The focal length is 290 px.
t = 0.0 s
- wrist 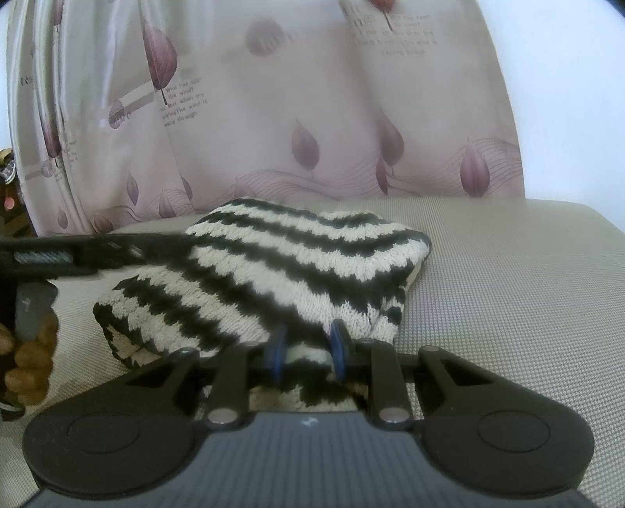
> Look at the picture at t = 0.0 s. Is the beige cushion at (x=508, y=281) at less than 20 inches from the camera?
Yes.
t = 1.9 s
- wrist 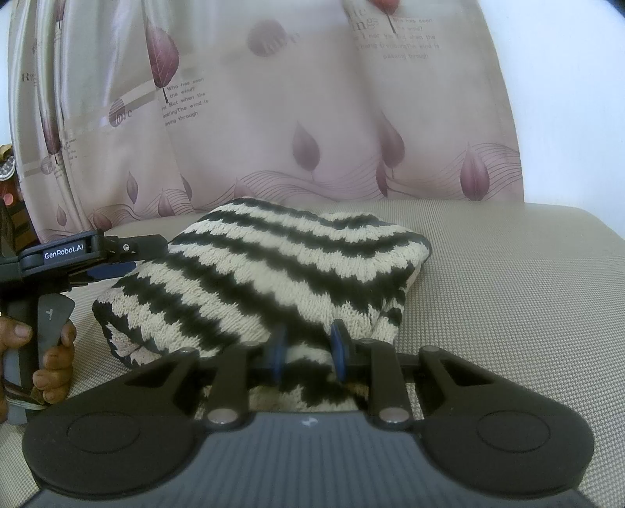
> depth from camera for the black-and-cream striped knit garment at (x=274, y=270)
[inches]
7.6 inches.
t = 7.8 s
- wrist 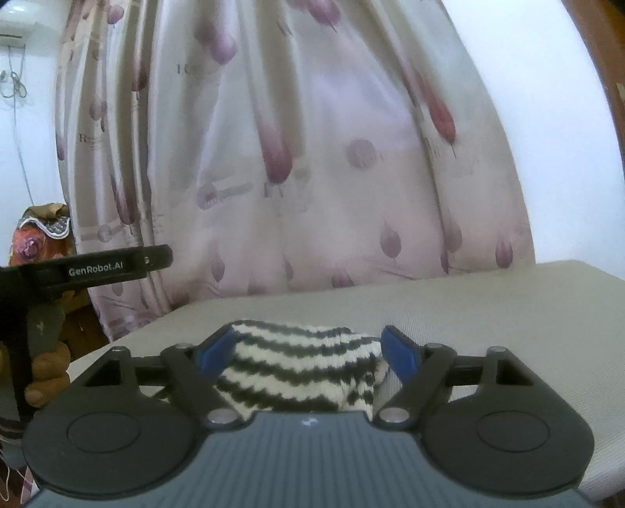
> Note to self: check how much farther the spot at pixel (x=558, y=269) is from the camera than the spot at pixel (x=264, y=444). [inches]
19.0 inches.
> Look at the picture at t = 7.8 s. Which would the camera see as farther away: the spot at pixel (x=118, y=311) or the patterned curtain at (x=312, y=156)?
The spot at pixel (x=118, y=311).
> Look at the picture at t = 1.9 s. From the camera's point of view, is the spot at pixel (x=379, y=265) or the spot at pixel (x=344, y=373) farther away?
The spot at pixel (x=379, y=265).
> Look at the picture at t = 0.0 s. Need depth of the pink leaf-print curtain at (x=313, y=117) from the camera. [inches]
18.5 inches.
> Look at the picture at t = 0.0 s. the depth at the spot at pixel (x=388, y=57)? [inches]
13.4 inches.
